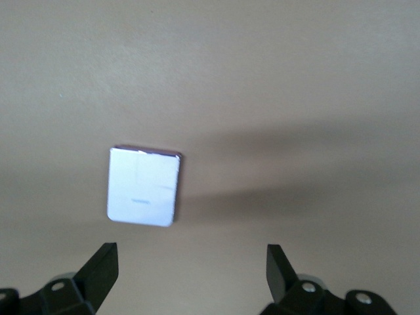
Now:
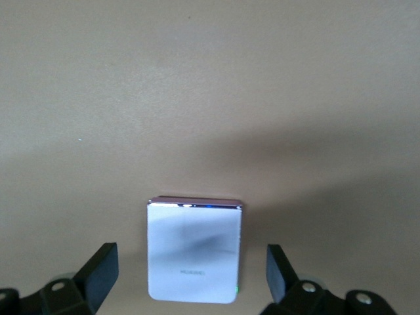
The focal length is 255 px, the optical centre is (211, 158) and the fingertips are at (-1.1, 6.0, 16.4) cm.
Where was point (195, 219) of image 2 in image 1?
[145, 162]
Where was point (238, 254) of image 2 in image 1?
[175, 191]
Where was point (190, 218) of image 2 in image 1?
[142, 161]
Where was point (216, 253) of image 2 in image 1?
[160, 188]
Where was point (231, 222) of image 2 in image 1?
[172, 166]
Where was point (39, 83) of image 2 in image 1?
[29, 47]
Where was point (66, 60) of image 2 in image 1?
[53, 31]
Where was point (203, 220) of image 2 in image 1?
[151, 163]
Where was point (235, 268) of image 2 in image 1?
[172, 201]
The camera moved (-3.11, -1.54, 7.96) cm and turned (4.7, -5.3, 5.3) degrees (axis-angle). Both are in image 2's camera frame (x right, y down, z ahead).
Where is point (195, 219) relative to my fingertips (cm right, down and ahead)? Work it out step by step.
In image 1: (145, 162)
Lens distortion: small
With the camera's turn undone = (145, 162) rotated by (-4.7, 5.3, -5.3) degrees = (171, 188)
Parallax in y = 188 - 219 = -31 px
Pixels from centre = 188 - 158 = 30 px
Depth = (focal length * move down - pixels from centre * move ahead) / parallax = (255 * (-1.54) - 30 * 7.96) / (-31) = (-392.7 - 238.8) / (-31) = -631.5 / (-31) = 20.4 cm
Right of the camera = (x - centre x) * depth / focal length = (195 - 211) * 20.4 / 255 = -1.3 cm
Down from the camera = (y - centre y) * depth / focal length = (219 - 158) * 20.4 / 255 = 4.9 cm
From the fingertips = (right, down, depth) - fingertips = (-1.3, 4.9, 20.4) - (-1.1, 6.0, 16.4) = (-0.2, -1.1, 4.0) cm
Between the fingers? no
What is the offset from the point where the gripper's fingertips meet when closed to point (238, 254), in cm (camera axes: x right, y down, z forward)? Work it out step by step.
In image 1: (175, 191)
Lens distortion: small
With the camera's turn undone = (175, 191) rotated by (-4.7, 5.3, -5.3) degrees = (203, 214)
Parallax in y = 214 - 254 = -40 px
Pixels from centre = 214 - 158 = 56 px
Depth = (focal length * move down - pixels from centre * move ahead) / parallax = (255 * (-1.54) - 56 * 7.96) / (-40) = (-392.7 - 445.76) / (-40) = -838.46 / (-40) = 21.0 cm
Right of the camera = (x - centre x) * depth / focal length = (238 - 211) * 21.0 / 255 = 2.2 cm
Down from the camera = (y - centre y) * depth / focal length = (254 - 158) * 21.0 / 255 = 7.9 cm
From the fingertips = (right, down, depth) - fingertips = (2.2, 7.9, 21.0) - (-1.1, 6.0, 16.4) = (3.3, 1.9, 4.6) cm
Between the fingers? no
